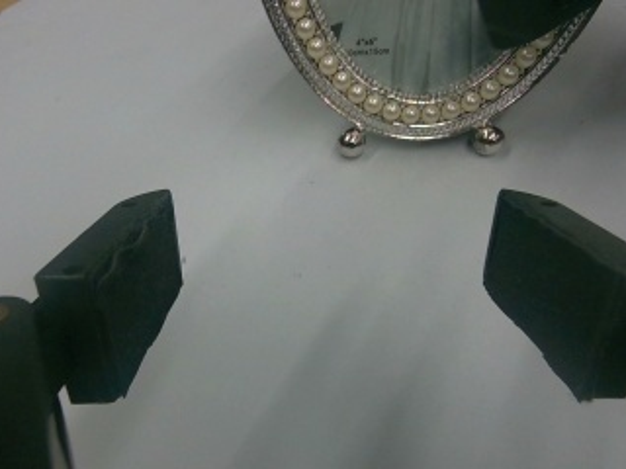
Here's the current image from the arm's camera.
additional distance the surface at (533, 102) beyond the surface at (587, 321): 13.2 cm
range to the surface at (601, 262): 6.6 cm
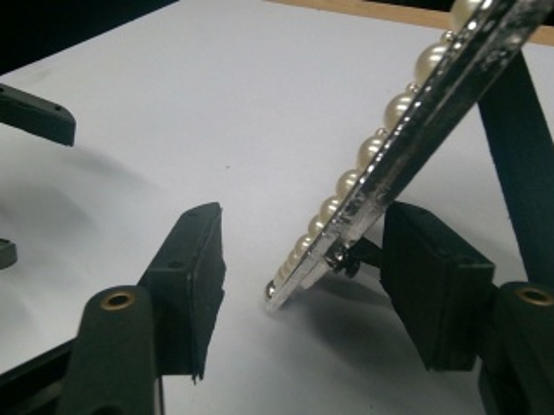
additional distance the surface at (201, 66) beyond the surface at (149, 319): 27.0 cm
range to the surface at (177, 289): 7.0 cm
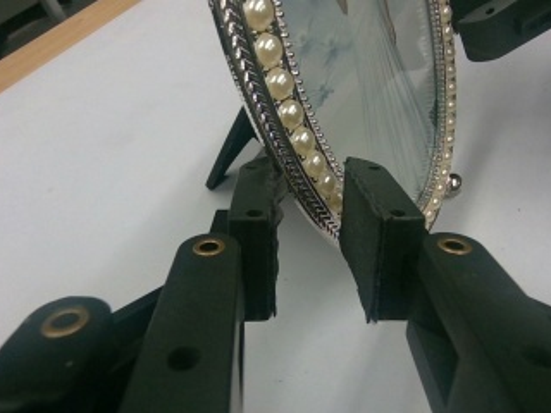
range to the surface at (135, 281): 18.3 cm
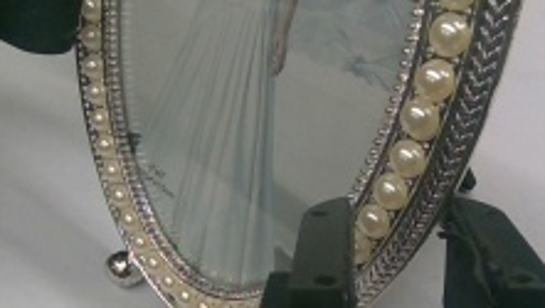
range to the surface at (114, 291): 17.7 cm
